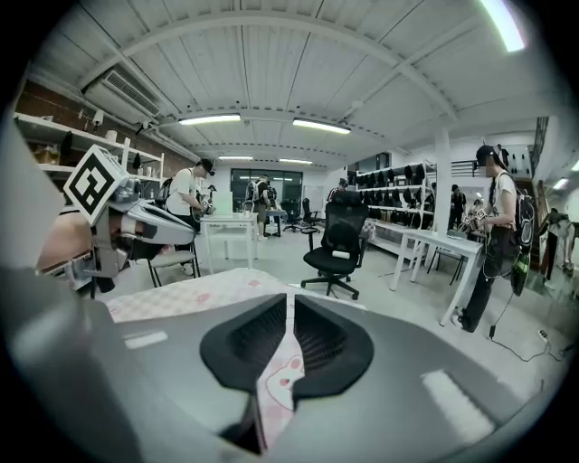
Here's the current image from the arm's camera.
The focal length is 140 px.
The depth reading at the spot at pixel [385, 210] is 2.65 m.
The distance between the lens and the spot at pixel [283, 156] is 4.46 m.
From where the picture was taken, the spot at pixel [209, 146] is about 3.68 m away.
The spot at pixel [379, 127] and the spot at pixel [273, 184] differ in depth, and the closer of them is the spot at pixel [379, 127].
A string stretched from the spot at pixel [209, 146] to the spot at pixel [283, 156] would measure 2.54 m.
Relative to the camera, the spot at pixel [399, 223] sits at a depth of 2.31 m.
